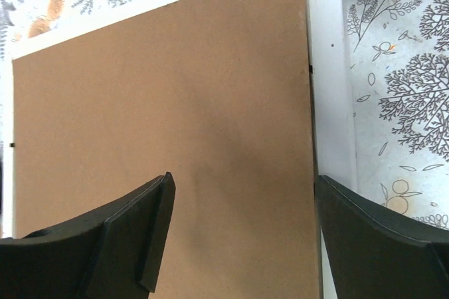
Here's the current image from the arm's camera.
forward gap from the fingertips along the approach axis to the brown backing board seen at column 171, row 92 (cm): 7
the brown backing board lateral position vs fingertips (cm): left: 5
